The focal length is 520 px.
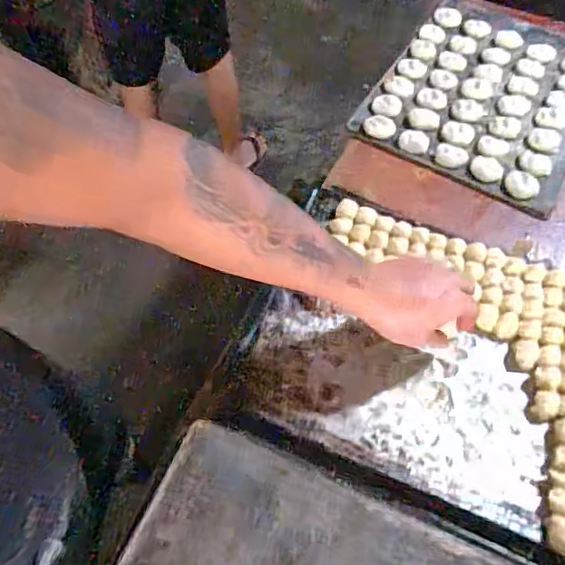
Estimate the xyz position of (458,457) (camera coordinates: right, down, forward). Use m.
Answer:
(0.187, 0.184, 0.567)

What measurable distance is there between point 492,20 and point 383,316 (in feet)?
2.440

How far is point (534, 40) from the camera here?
3.093 feet

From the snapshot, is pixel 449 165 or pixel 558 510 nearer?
pixel 558 510

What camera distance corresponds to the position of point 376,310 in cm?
51.9

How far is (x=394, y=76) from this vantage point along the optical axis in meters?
0.874

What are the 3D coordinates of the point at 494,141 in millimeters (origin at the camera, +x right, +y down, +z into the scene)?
(332, -219, 800)

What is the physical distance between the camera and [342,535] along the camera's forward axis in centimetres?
49.8

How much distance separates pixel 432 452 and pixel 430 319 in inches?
5.73

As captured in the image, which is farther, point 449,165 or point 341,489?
point 449,165

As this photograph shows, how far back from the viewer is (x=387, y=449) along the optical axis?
565 millimetres

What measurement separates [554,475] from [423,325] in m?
0.201

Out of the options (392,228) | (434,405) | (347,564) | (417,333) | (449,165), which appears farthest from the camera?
(449,165)

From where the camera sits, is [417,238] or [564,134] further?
[564,134]

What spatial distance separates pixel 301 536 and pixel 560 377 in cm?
33.6

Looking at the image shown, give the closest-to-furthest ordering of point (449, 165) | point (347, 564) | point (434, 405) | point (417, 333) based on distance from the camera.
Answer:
point (347, 564), point (417, 333), point (434, 405), point (449, 165)

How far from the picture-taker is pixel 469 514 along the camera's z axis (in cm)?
52.8

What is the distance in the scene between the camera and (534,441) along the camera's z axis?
0.570 metres

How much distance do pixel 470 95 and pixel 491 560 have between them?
0.671m

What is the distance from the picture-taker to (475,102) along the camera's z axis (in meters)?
0.840

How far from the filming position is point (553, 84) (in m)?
0.861

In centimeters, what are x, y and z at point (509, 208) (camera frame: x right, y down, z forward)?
(32.5, -10.7, 74.0)

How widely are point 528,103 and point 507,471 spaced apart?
58.9 cm
